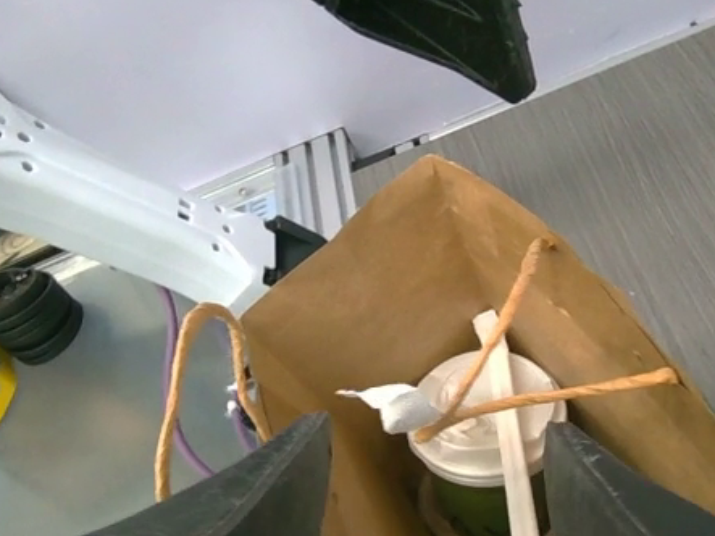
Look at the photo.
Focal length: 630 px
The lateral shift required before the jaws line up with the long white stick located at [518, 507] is 1.4 in right.
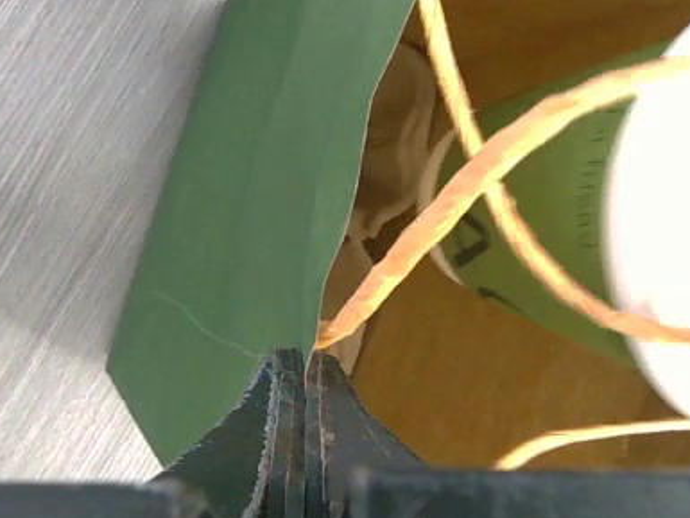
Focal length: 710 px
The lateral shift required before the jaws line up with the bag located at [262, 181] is 0.4 in left.
